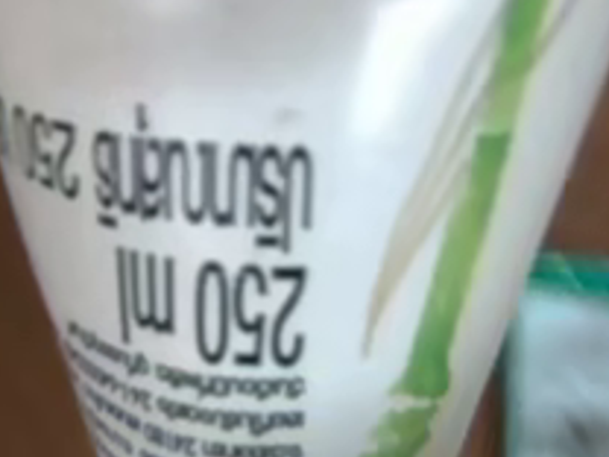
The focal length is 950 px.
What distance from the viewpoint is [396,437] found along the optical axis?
0.066 m

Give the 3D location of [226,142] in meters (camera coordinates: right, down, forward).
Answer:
(-0.005, -0.005, 0.056)

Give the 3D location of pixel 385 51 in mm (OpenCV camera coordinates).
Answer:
(5, -10, 55)

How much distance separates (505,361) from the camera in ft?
1.662

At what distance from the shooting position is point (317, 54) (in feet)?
0.180

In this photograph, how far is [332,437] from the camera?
0.063 metres

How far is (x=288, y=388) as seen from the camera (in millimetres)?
61

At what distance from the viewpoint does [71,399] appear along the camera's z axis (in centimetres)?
49.2

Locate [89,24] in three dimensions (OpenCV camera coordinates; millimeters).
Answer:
(-13, -12, 56)

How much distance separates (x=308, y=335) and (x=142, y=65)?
0.020 metres

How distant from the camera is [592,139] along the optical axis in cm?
56.0

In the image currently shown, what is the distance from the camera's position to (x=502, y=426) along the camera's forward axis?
1.644ft

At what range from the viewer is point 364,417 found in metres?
0.064
